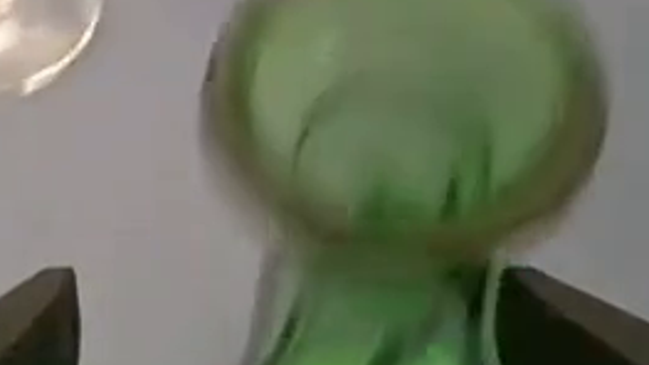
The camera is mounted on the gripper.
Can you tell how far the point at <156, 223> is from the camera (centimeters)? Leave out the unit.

21

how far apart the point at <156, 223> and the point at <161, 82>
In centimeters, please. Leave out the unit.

5

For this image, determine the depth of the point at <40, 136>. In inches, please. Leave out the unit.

9

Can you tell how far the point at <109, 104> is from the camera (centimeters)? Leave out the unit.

23

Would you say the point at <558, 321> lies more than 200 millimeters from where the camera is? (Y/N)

N.

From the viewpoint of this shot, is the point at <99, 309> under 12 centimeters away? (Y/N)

N.

